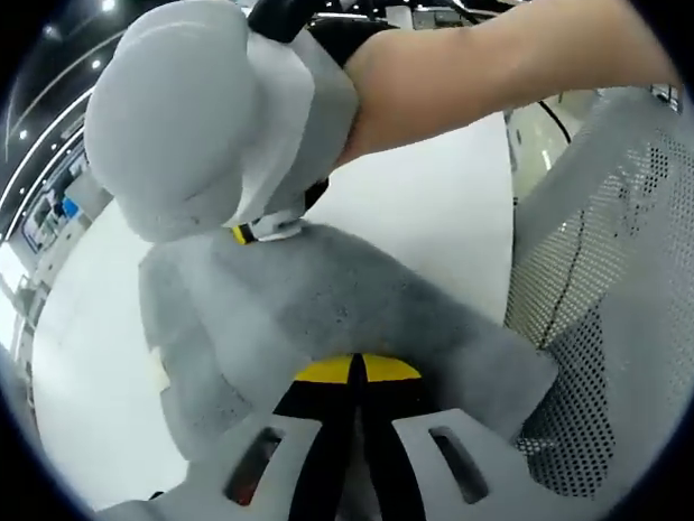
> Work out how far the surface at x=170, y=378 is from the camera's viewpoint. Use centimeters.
11.6 centimeters
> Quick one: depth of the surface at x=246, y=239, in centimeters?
17.3 centimeters
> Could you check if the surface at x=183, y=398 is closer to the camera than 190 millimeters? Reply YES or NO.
YES
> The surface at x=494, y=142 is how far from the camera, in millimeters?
257 millimeters
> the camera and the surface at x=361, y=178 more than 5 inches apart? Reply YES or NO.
YES
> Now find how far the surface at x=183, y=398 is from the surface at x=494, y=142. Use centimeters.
43.0 centimeters
